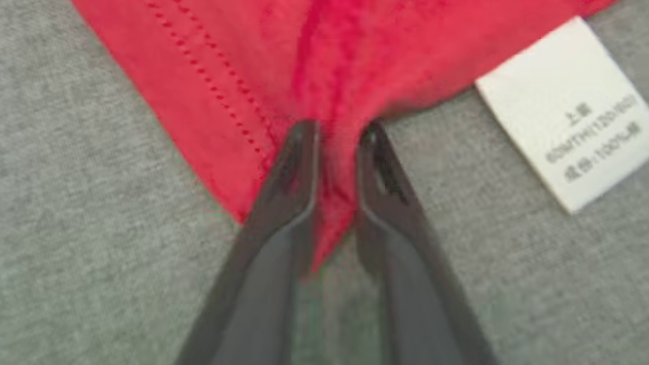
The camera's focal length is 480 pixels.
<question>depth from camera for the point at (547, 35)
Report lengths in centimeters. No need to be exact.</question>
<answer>Approx. 10 cm.</answer>
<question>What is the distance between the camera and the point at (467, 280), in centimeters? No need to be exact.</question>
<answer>Approx. 9 cm.</answer>
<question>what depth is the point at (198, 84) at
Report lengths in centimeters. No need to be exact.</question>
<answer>Approx. 10 cm.</answer>
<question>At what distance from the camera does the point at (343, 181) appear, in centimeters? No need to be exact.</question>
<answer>Approx. 9 cm.</answer>
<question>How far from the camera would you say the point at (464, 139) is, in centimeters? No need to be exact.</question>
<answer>Approx. 10 cm.</answer>
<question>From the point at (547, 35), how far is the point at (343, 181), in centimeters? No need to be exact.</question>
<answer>Approx. 5 cm.</answer>
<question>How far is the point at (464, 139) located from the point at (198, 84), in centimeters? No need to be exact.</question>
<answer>Approx. 6 cm.</answer>
